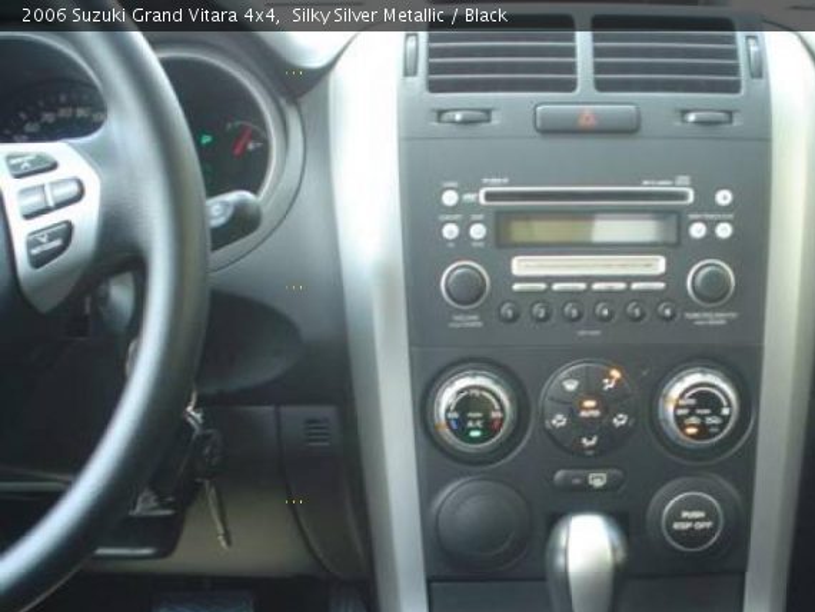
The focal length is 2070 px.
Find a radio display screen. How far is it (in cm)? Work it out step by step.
Location: (586, 228)
Edge pixels: (496, 229), (678, 228)
Apparent size = √((678 - 496)² + (229 - 228)²) = 182 px
Physical size ≈ 11.1 cm
Depth = focal length · physical size / apparent size = 2070 · 11.1 / 182 = 126.2 cm
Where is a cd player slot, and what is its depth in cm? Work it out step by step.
Location: (586, 196)
Edge pixels: (481, 196), (692, 196)
Apparent size = 692 - 481 = 211 px
Physical size ≈ 12.9 cm
Depth = focal length · physical size / apparent size = 2070 · 12.9 / 211 = 126.6 cm
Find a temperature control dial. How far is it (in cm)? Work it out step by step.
Location: (473, 412)
Edge pixels: (455, 452), (494, 372)
Apparent size = √((494 - 455)² + (452 - 372)²) = 89 px
Physical size ≈ 5.5 cm
Depth = focal length · physical size / apparent size = 2070 · 5.5 / 89 = 127.9 cm
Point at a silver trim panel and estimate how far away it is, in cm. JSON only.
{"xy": [386, 398], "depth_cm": 129.1}
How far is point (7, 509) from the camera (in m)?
1.31
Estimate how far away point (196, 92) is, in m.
1.31
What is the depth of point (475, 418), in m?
1.28
